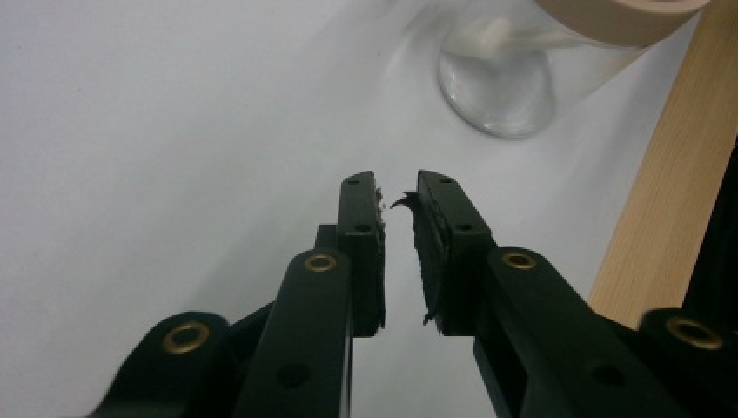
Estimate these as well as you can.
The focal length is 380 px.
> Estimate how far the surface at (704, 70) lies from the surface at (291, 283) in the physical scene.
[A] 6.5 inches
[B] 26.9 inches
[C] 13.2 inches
[C] 13.2 inches
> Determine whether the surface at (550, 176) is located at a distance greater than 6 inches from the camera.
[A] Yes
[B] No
[A] Yes
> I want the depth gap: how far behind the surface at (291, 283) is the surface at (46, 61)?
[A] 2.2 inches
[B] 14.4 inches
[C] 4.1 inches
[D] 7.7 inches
[C] 4.1 inches
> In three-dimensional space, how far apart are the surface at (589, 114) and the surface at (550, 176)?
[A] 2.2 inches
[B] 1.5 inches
[A] 2.2 inches
